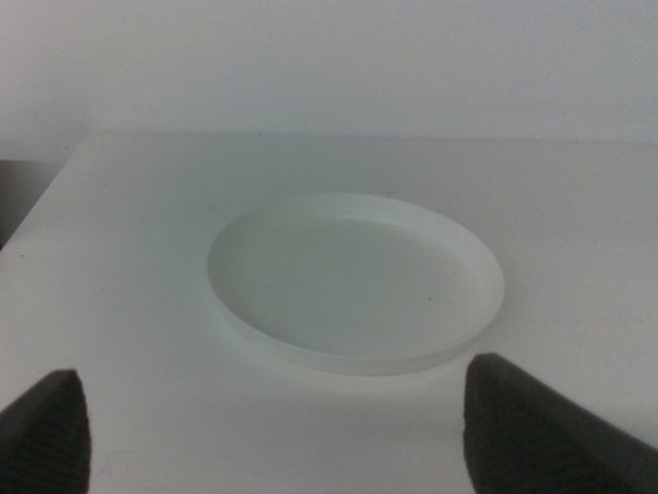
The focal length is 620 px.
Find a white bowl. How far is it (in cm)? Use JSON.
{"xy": [358, 283], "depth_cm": 40.3}
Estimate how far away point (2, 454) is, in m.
0.08
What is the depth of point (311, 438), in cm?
29.7
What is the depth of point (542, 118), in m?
0.60
